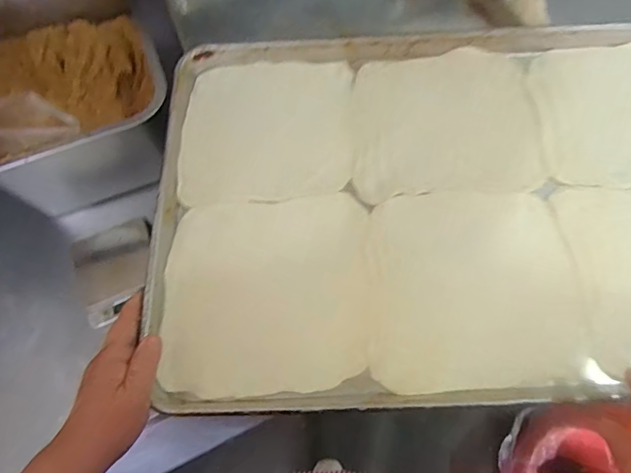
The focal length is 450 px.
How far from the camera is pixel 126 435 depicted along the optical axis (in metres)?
0.347

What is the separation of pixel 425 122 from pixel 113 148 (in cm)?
36.3

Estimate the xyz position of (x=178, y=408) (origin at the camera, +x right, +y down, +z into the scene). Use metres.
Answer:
(-0.112, 0.142, 0.367)

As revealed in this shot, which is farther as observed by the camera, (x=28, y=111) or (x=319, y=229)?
(x=28, y=111)

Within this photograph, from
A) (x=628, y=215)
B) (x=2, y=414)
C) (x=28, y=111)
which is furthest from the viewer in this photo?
(x=2, y=414)

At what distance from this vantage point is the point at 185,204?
46.7 centimetres

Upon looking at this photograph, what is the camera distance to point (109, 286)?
60.0 centimetres

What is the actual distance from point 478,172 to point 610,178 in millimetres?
135

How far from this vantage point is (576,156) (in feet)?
1.506

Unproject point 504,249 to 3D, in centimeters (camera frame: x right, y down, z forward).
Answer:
(18.0, 1.3, 41.7)

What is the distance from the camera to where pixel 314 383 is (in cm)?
39.6

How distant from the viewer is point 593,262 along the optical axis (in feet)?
1.341

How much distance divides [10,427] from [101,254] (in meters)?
0.244

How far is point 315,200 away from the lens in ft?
1.489

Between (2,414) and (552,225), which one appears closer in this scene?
(552,225)

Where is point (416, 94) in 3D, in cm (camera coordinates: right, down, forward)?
(11.6, -16.2, 50.8)

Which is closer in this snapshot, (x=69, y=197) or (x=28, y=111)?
(x=28, y=111)

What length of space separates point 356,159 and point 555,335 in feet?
0.828

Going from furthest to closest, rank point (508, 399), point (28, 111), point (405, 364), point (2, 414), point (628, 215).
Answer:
1. point (2, 414)
2. point (28, 111)
3. point (628, 215)
4. point (405, 364)
5. point (508, 399)

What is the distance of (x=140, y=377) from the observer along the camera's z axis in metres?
0.359

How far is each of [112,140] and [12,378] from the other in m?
0.327

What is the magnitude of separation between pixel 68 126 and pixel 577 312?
0.564m

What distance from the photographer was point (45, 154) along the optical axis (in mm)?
492
